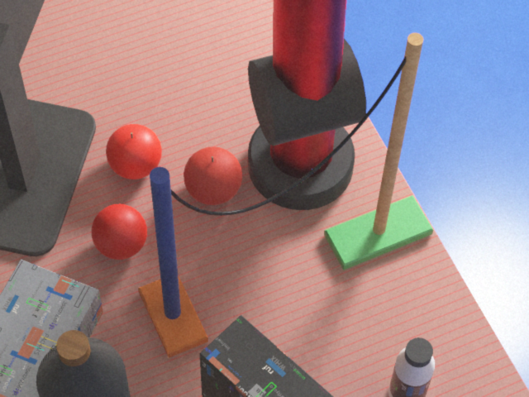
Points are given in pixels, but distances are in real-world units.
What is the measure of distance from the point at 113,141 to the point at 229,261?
0.686 ft

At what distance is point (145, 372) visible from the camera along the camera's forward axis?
1540 millimetres

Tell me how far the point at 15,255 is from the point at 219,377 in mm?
410

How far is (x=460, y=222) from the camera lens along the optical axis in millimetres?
2610

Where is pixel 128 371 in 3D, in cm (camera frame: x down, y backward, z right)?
(20.3, -154.1, -16.0)

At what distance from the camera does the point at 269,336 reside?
5.142ft

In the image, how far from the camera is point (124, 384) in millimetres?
1282

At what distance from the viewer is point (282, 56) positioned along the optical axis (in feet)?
4.777

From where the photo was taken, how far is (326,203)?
5.424 feet

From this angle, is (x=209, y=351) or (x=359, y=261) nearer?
(x=209, y=351)

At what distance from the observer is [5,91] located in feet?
4.853

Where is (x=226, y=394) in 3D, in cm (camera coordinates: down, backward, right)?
(20.0, -134.1, -3.9)

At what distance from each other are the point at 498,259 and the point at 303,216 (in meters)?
1.009

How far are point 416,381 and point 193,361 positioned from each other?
0.886 ft

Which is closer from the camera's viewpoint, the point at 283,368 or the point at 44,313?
the point at 283,368

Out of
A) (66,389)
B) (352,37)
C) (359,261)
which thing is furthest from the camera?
(352,37)

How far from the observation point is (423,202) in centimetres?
263.2
